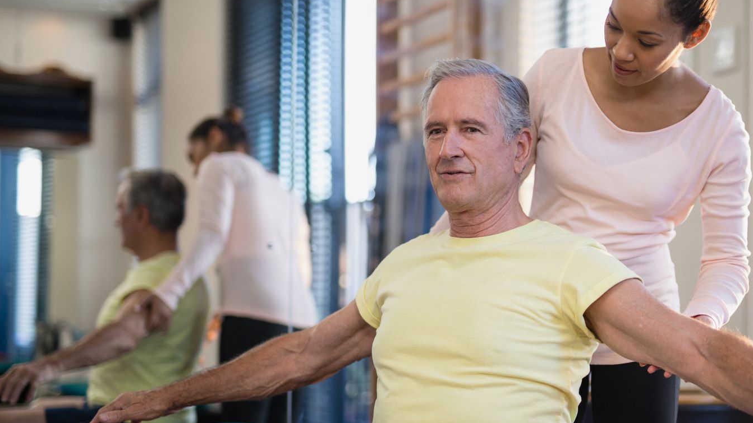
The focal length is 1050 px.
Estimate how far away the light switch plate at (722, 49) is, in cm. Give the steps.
Endpoints: (723, 27), (722, 73)
True size ≈ 12.9 cm
Apparent size = √((723 - 722)² + (73 - 27)²) = 46 px
Distance from the camera = focal length · true size / apparent size = 1050 · 12.9 / 46 = 294.5 cm
